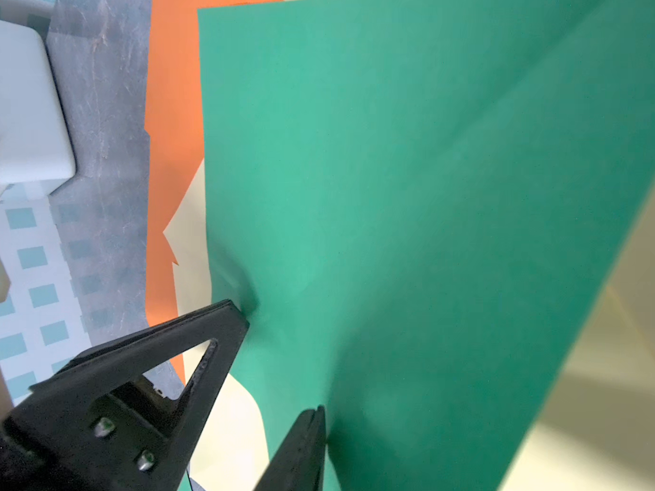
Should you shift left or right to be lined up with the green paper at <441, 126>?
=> Going by the photo, right.
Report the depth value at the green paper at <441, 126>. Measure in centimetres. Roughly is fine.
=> Estimated at 8 cm.
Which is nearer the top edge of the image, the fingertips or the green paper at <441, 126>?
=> The green paper at <441, 126> is closer to the top edge than the fingertips.
